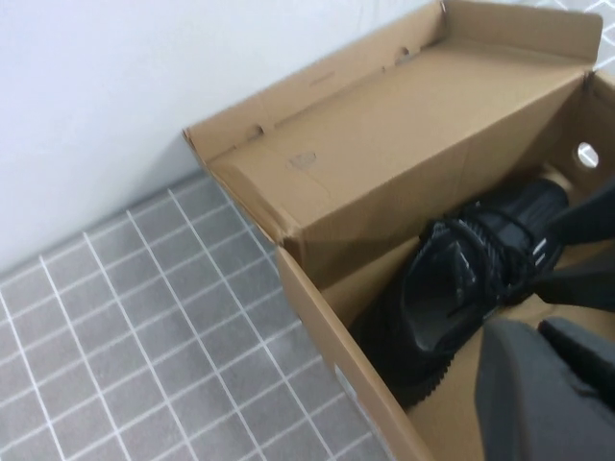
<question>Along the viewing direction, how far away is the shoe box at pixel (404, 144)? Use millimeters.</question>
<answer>Roughly 501 mm</answer>
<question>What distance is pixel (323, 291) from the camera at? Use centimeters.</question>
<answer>Roughly 55.6 cm</answer>
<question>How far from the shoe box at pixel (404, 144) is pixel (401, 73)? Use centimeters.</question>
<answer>Roughly 16.7 cm</answer>
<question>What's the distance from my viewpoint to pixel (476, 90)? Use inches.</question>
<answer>Roughly 21.2 in</answer>
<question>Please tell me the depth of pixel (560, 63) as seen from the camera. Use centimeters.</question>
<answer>Roughly 52.4 cm</answer>
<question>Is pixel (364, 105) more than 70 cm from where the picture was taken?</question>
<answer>No</answer>
